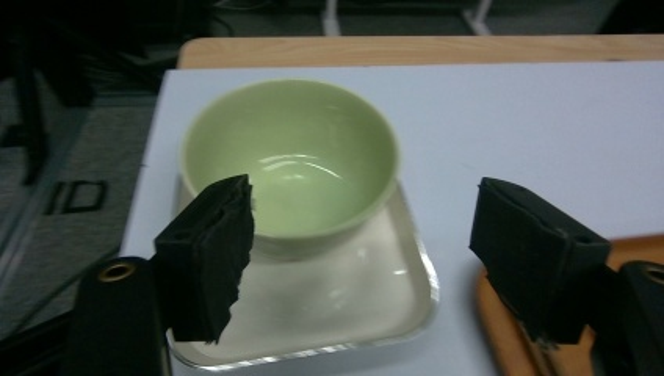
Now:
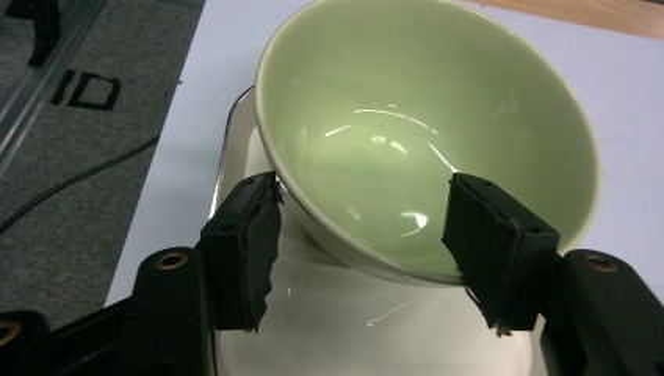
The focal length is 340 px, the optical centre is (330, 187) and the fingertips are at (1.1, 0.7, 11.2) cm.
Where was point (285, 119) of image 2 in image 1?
[209, 175]
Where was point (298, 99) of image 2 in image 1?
[217, 162]
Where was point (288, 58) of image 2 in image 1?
[201, 139]
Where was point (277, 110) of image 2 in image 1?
[200, 170]
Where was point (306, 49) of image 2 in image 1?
[213, 131]
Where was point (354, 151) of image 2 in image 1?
[270, 188]
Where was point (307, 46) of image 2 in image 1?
[213, 129]
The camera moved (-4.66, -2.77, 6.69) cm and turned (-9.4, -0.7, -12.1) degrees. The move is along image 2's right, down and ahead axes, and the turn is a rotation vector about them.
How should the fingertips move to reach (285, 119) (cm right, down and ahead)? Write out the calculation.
In image 1: (209, 175)
Lens distortion: small
Corrected for the turn = (209, 175) rotated by (9.4, 0.7, 12.1) degrees = (222, 93)
Shift in x = 222 - 285 = -63 px
Pixels from centre = 222 - 330 = -108 px
Depth = (focal length × move right - pixels from centre × move ahead) / shift = (340 × (-4.66) - (-108) × 6.69) / (-63) = (-1584.4 - (-722.52)) / (-63) = -861.88 / (-63) = 13.7 cm
Right of the camera = (x - centre x) × depth / focal length = (285 - 330) × 13.7 / 340 = -1.8 cm
Down from the camera = (y - centre y) × depth / focal length = (119 - 187) × 13.7 / 340 = -2.7 cm
Offset = (right, down, depth) - fingertips = (-1.8, -2.7, 13.7) - (1.1, 0.7, 11.2) = (-2.9, -3.4, 2.5) cm
Would closing now pinch that exact spot? no
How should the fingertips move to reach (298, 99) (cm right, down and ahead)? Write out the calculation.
In image 1: (217, 162)
Lens distortion: small
Corrected for the turn = (217, 162) rotated by (9.4, 0.7, 12.1) degrees = (232, 82)
Shift in x = 232 - 298 = -66 px
Pixels from centre = 232 - 330 = -98 px
Depth = (focal length × move right - pixels from centre × move ahead) / shift = (340 × (-4.66) - (-98) × 6.69) / (-66) = (-1584.4 - (-655.62)) / (-66) = -928.78 / (-66) = 14.1 cm
Right of the camera = (x - centre x) × depth / focal length = (298 - 330) × 14.1 / 340 = -1.3 cm
Down from the camera = (y - centre y) × depth / focal length = (99 - 187) × 14.1 / 340 = -3.6 cm
Offset = (right, down, depth) - fingertips = (-1.3, -3.6, 14.1) - (1.1, 0.7, 11.2) = (-2.4, -4.3, 2.9) cm
Would closing now pinch that exact spot? no
